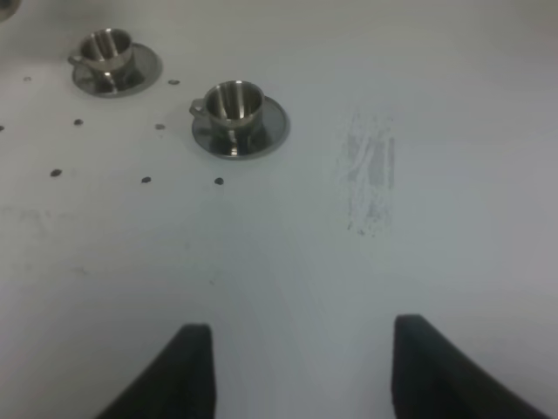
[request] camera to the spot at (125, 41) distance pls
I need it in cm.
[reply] 58.9 centimeters
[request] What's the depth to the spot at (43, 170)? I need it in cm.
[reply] 50.9 centimeters
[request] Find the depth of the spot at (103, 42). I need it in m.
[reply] 0.592 meters
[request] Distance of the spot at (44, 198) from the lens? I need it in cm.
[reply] 48.5 centimeters
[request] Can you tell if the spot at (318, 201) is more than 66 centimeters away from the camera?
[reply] no
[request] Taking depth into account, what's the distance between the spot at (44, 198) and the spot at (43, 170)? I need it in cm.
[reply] 3.8 centimeters
